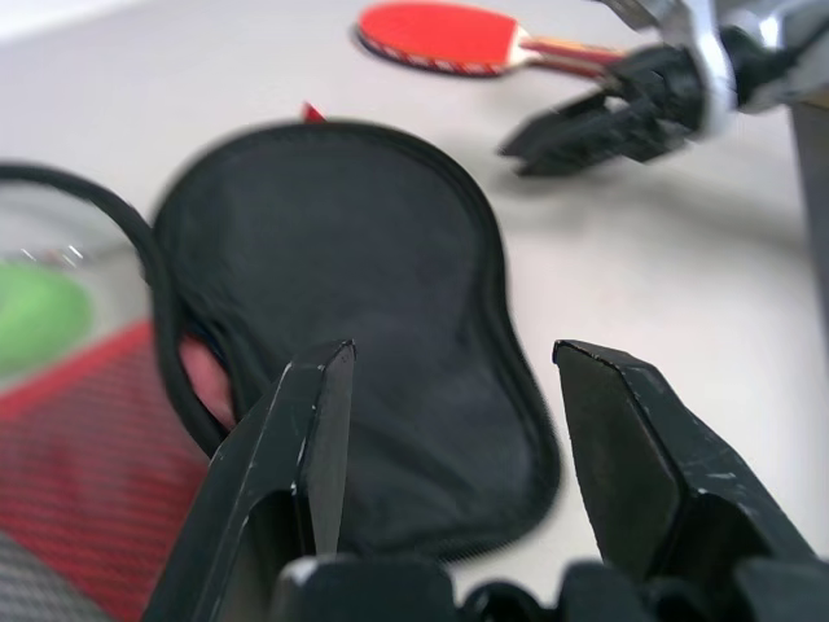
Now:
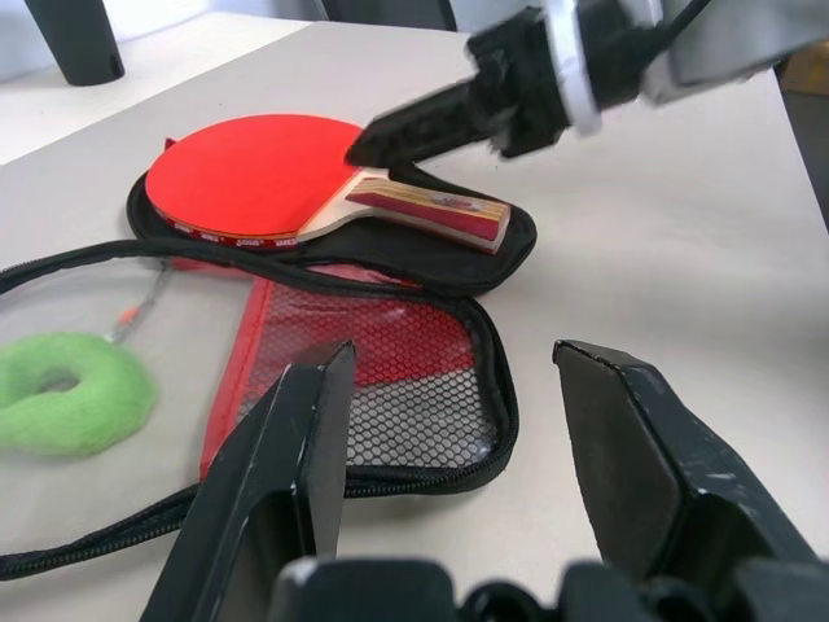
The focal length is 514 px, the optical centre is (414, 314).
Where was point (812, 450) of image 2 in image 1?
[777, 400]
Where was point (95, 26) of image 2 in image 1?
out of view
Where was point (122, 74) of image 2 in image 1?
out of view
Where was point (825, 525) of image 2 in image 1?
[777, 461]
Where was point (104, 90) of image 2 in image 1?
out of view
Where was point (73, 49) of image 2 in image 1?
out of view
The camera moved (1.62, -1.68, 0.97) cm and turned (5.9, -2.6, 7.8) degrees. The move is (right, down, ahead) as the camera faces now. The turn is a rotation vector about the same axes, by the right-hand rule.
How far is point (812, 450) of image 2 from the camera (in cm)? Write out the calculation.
In image 1: (777, 400)
Lens distortion: too large to triangulate
Depth ≈ 20.0 cm
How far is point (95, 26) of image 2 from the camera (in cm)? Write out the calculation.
In image 1: out of view, so can't triangulate
Depth ≈ 57.5 cm
